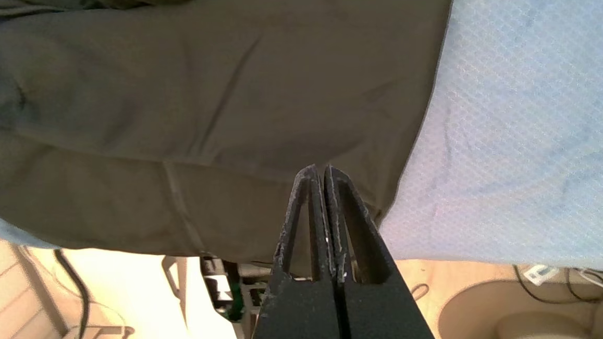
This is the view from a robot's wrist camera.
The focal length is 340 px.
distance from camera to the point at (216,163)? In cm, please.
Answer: Looks like 38.9 cm.
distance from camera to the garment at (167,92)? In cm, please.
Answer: Looks like 37.2 cm.
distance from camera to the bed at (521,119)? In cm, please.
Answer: Looks like 34.0 cm.
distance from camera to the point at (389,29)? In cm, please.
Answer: Looks like 30.0 cm.
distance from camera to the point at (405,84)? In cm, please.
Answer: Looks like 31.3 cm.
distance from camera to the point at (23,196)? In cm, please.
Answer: Looks like 44.6 cm.
